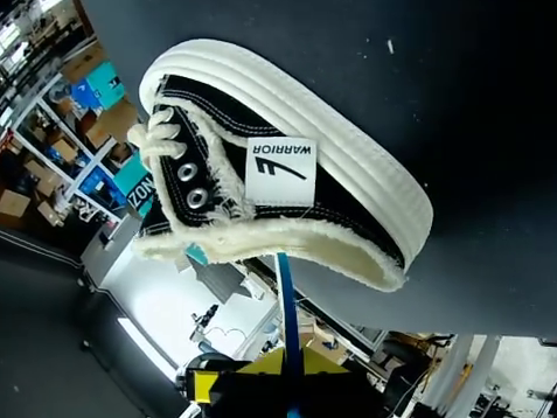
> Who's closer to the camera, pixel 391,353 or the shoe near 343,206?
shoe near 343,206
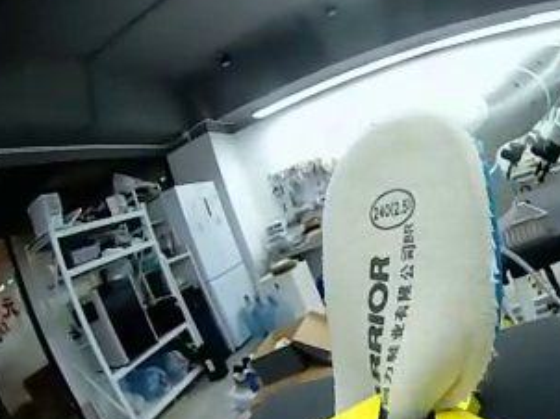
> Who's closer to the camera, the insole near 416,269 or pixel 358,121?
insole near 416,269
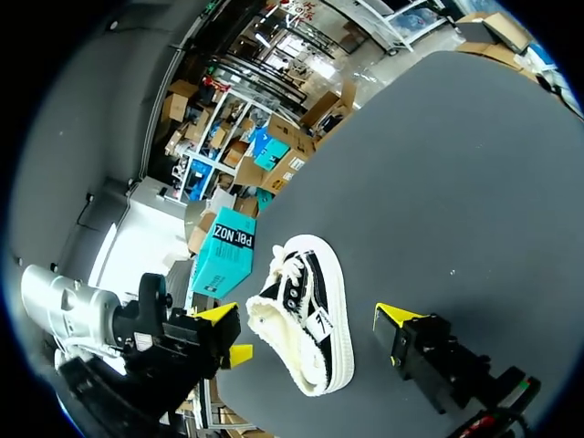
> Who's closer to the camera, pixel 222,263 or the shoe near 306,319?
shoe near 306,319
